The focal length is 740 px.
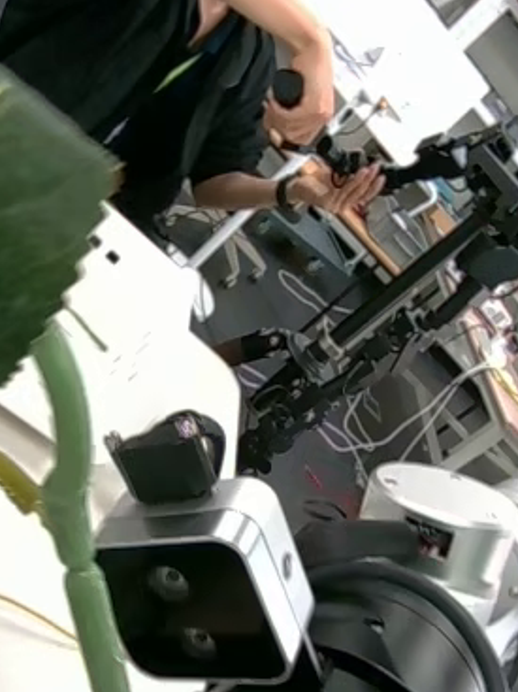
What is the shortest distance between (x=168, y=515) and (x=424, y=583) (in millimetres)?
126

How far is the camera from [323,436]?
3.236 m

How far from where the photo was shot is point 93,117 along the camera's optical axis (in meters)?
1.216

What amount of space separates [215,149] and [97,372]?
2.274ft

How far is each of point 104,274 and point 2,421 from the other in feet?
0.833

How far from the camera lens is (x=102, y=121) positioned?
1.233m

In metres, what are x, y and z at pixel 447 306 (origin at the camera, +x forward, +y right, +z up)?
(0.960, 0.240, 0.048)

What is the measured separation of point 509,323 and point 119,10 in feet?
10.132

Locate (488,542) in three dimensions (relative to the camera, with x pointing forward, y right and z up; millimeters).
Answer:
(282, 90, -77)

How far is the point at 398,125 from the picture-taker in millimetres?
2981

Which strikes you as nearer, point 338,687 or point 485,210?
point 338,687

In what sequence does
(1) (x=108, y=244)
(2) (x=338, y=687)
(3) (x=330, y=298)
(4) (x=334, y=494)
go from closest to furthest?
(2) (x=338, y=687) < (1) (x=108, y=244) < (4) (x=334, y=494) < (3) (x=330, y=298)

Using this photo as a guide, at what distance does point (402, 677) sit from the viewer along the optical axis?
20.4 centimetres

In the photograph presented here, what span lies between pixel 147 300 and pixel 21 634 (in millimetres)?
437

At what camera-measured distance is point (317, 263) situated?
15.443 ft

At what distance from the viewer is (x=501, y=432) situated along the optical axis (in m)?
2.657

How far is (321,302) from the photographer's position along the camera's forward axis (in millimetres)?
4478

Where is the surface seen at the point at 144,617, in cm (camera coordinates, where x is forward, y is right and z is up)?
(16.6, -2.7, -6.4)

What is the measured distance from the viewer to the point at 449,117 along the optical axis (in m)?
2.973

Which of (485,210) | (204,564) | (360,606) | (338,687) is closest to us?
(204,564)

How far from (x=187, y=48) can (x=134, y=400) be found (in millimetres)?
764

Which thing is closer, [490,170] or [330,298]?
[490,170]

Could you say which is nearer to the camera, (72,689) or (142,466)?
(142,466)
